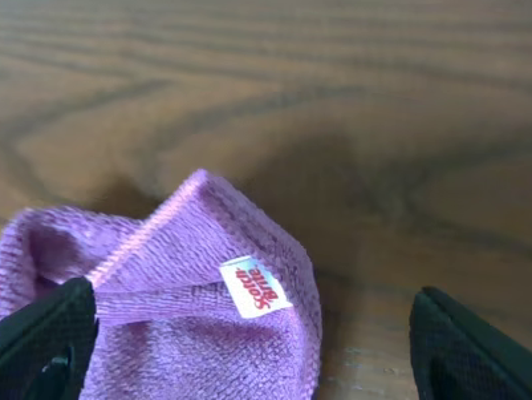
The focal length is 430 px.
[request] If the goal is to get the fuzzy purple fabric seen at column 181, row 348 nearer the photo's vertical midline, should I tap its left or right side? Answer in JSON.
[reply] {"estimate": "left"}
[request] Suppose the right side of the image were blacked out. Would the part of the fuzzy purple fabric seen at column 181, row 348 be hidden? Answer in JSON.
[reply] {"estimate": "no"}
